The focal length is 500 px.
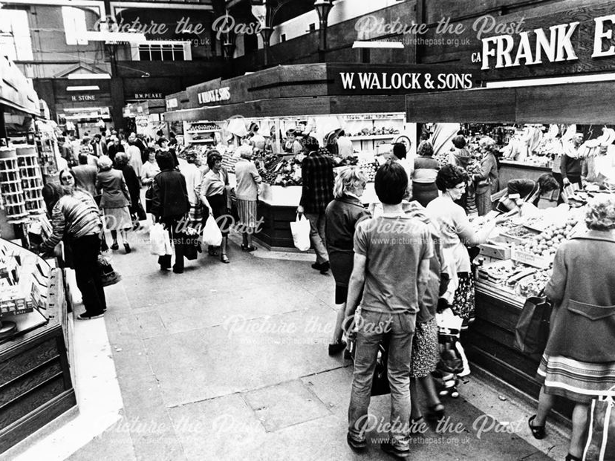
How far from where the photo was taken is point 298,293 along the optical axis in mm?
6290

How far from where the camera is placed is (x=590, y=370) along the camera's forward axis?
3008 mm

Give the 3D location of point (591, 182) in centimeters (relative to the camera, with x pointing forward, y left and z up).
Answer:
(662, -373, 62)

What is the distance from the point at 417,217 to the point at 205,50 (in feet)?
80.7

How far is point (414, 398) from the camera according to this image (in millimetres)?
3594

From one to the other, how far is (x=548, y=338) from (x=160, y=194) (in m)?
5.34

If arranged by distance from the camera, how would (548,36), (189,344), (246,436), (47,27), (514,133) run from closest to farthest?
(246,436) < (548,36) < (189,344) < (514,133) < (47,27)

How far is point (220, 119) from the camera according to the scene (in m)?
10.5

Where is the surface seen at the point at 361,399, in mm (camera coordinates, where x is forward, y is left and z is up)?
(3260, -348, -1090)

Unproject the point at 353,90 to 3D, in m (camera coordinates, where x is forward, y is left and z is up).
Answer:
(7.25, -0.67, 2.01)

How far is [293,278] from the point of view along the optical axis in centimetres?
685

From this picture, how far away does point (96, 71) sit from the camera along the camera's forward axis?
23638 mm

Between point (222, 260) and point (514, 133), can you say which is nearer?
point (222, 260)

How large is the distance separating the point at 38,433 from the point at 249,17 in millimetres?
23379

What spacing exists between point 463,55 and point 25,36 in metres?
17.8

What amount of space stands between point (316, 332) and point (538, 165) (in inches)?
265

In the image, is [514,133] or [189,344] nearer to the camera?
[189,344]

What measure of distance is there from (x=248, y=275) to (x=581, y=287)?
16.0ft

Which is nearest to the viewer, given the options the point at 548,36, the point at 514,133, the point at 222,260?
the point at 548,36

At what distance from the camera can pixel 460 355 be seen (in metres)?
3.95

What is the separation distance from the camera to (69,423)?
3.79m

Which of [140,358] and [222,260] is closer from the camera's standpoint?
[140,358]

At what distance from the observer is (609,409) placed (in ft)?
8.46
